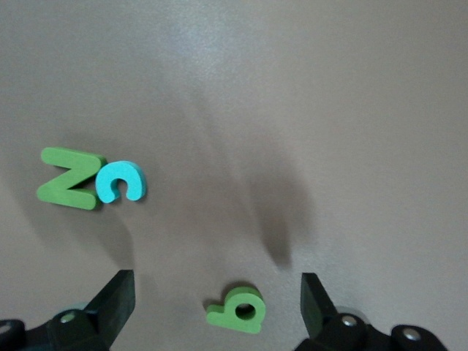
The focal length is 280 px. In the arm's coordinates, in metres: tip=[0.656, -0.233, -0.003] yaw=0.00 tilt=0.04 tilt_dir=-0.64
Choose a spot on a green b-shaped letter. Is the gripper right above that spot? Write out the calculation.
Green b-shaped letter: pixel (238, 311)
Going straight down, the gripper lands at: (218, 283)
Error right in the image ≈ 0.011 m
Error up in the image ≈ -0.017 m
Image right, in the arm's axes = (cos(yaw), sin(yaw)) = (cos(0.00), sin(0.00)) = (1.000, 0.000)
Image up, in the arm's axes = (-sin(yaw), cos(yaw)) = (0.000, 1.000)
Move = error right × image right + error up × image up = 0.011 × (1.000, 0.000) + (-0.017) × (0.000, 1.000) = (0.011, -0.017) m
Target = tip + move = (0.656, -0.233) + (0.011, -0.017) = (0.667, -0.250) m
Distance to move = √(0.011² + (-0.017)²) = 0.02025 m
Lined up (within 0.02 m)? 0.02025 ≥ 0.02, so no
